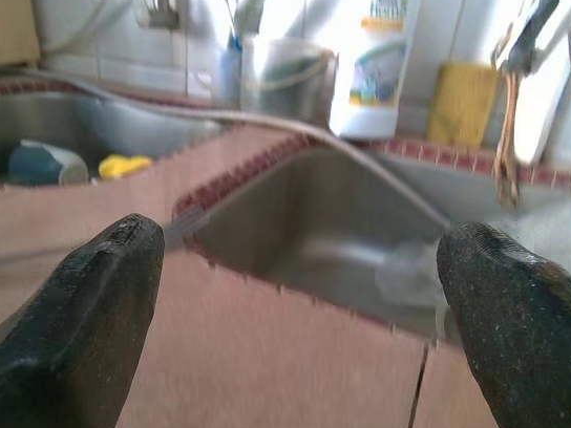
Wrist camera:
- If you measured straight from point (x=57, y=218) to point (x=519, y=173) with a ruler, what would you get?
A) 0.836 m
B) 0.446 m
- B
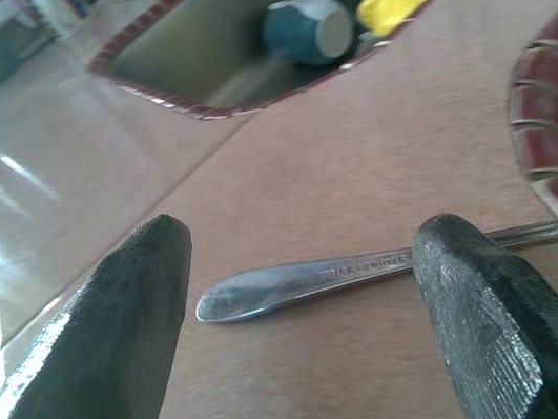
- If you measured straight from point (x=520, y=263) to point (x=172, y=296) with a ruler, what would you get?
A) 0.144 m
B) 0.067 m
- B
